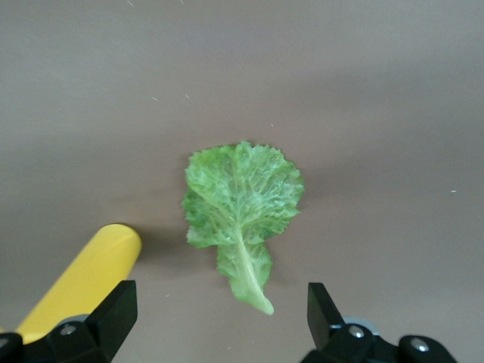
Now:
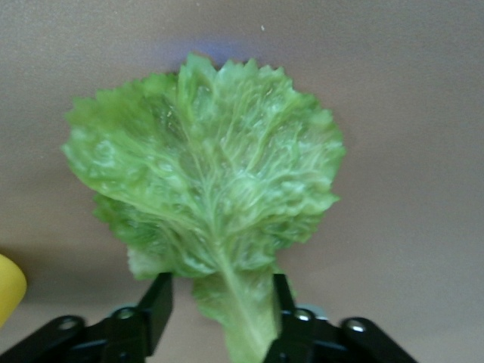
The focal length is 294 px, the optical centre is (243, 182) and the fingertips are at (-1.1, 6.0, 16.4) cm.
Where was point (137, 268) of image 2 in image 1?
[190, 240]
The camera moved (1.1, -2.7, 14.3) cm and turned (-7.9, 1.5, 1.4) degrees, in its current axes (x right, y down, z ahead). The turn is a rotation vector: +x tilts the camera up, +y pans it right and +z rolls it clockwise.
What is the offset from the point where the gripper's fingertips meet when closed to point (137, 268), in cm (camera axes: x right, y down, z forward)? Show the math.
Match in image 1: (190, 240)
Lens distortion: small
With the camera's turn undone = (190, 240) rotated by (7.9, -1.5, -1.4) degrees = (184, 200)
Parallax in y = 200 - 268 = -68 px
Pixels from centre = 200 - 182 = 18 px
Depth = (focal length · move down - pixels from centre · move ahead) / parallax = (294 · (-2.7) - 18 · 14.3) / (-68) = (-793.8 - 257.4) / (-68) = -1051.2 / (-68) = 15.5 cm
Right of the camera = (x - centre x) · depth / focal length = (137 - 243) · 15.5 / 294 = -5.6 cm
Down from the camera = (y - centre y) · depth / focal length = (268 - 182) · 15.5 / 294 = 4.5 cm
Offset = (right, down, depth) - fingertips = (-5.6, 4.5, 15.5) - (-1.1, 6.0, 16.4) = (-4.5, -1.5, -0.9) cm
If I closed now, would that point be between the fingertips? maybe
